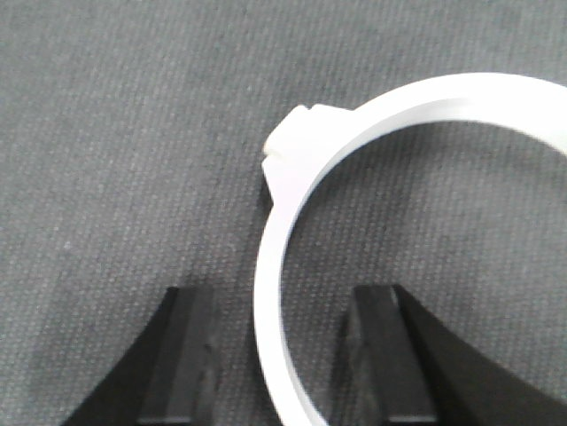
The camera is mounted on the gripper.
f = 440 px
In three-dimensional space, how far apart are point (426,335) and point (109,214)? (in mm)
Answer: 99 mm.
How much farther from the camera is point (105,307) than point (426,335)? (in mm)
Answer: 46 mm.
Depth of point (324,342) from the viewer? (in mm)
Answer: 129 mm.
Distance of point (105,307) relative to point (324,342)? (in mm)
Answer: 66 mm.
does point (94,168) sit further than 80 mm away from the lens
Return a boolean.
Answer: True
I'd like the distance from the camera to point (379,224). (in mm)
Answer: 134 mm.
